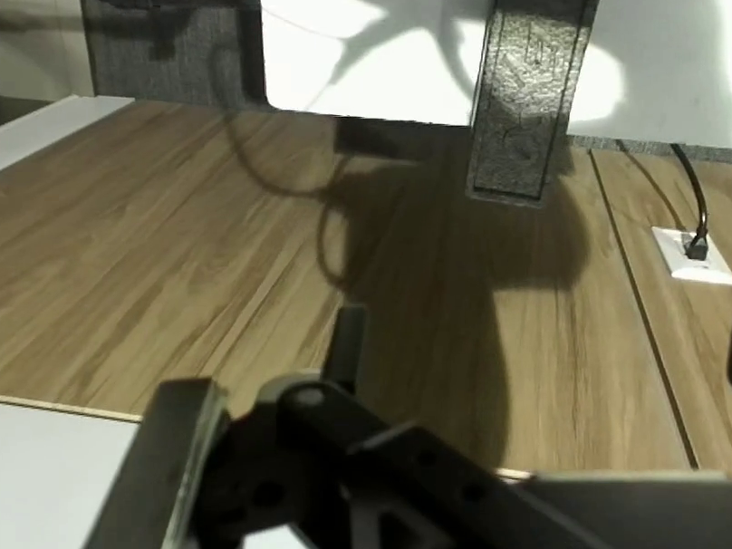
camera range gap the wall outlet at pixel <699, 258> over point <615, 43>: 526 millimetres
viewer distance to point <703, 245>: 859 millimetres
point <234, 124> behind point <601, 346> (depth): 650 millimetres
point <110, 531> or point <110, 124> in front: Point <110, 531>
